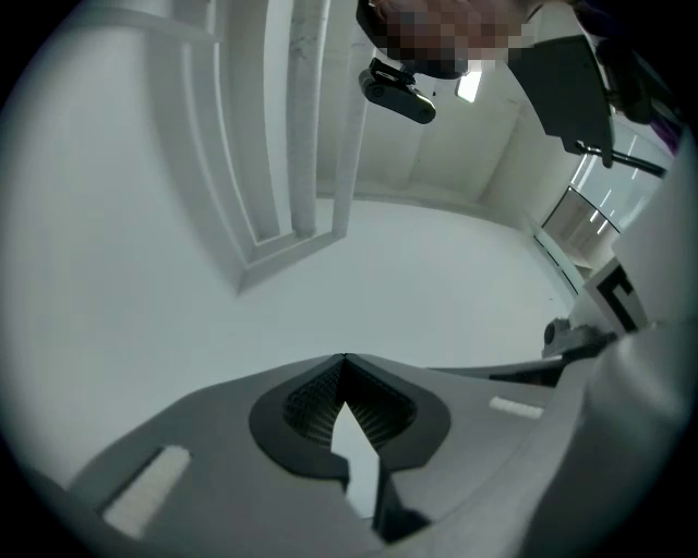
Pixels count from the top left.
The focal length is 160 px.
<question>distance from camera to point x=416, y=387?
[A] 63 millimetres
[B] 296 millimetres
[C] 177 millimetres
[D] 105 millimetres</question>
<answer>A</answer>
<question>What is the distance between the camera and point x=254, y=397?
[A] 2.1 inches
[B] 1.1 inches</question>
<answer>A</answer>
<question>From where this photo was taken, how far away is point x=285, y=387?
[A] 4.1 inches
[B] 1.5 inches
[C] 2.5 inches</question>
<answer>C</answer>
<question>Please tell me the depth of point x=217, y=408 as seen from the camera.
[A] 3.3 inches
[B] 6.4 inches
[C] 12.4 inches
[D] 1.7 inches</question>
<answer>D</answer>
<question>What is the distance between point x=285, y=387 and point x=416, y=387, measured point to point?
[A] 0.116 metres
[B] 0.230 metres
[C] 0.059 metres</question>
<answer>C</answer>
